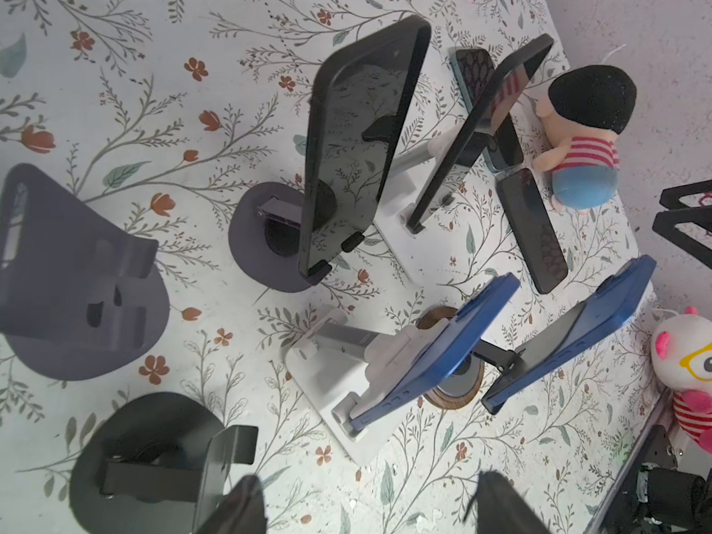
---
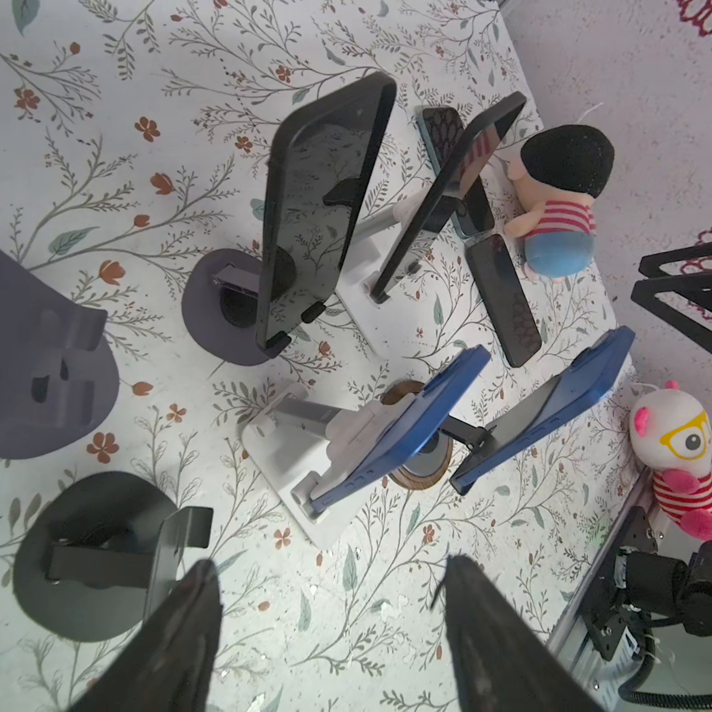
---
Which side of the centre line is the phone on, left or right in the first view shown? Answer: right
